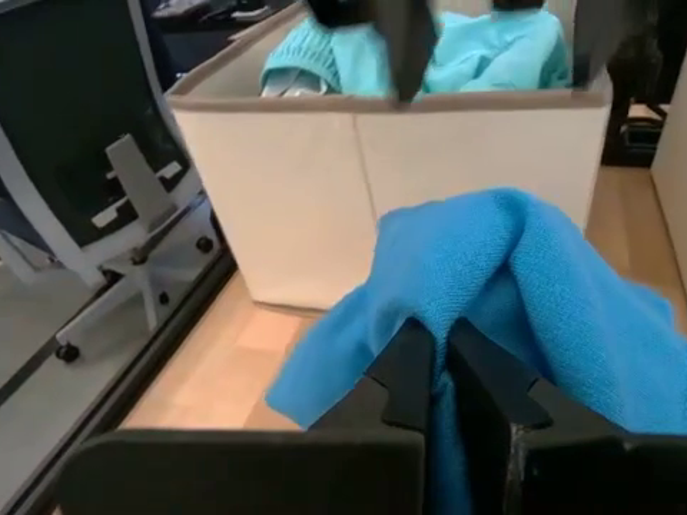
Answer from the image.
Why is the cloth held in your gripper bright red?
The cloth in your gripper isn't red; it's blue.
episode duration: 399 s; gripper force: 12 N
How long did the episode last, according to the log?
399 s
Tell me if the spot at pixel (213, 168) is nearer to the camera than 600 millimeters. Yes or no?
yes
Can you tell me whether the spot at pixel (6, 166) or the spot at pixel (37, 489) is closer to the camera?
The spot at pixel (37, 489), it seems.
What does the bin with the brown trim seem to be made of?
It seems to be made of cream-coloured fabric.
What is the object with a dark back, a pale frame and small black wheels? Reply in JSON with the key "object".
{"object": "office chair"}
Check the photo: how much farther is the spot at pixel (98, 179) than the blue garment at (470, 293)? Answer in mm.
That's about 1170 millimeters.
